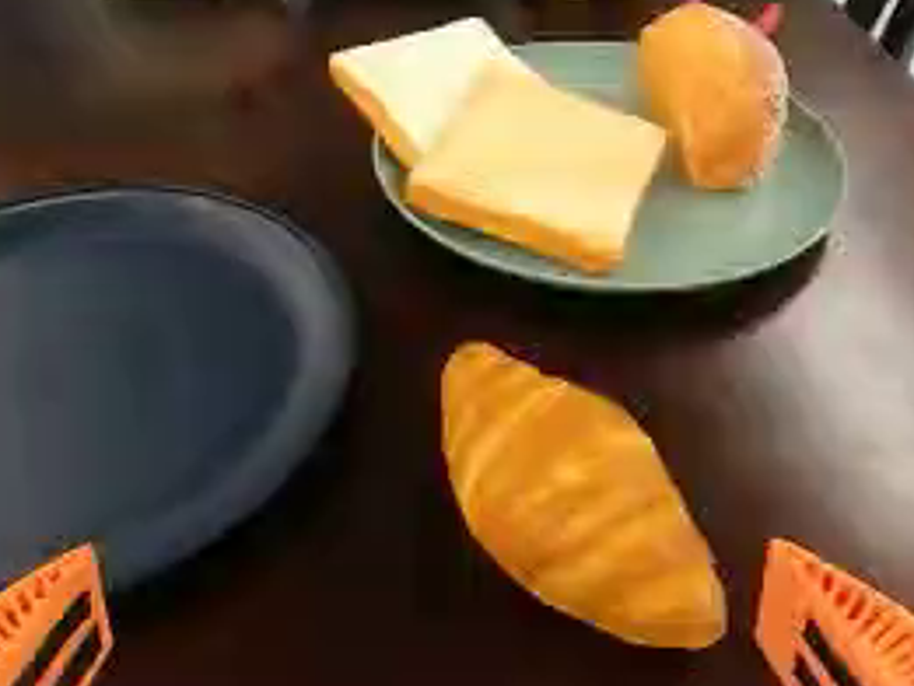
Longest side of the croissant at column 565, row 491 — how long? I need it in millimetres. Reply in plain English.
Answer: In real life, the croissant at column 565, row 491 is about 127 mm long.
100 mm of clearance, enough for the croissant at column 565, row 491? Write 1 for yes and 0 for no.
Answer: 1
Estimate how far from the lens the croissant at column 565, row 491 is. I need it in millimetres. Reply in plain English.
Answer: Looking through the camera, the croissant at column 565, row 491 is about 268 mm away.
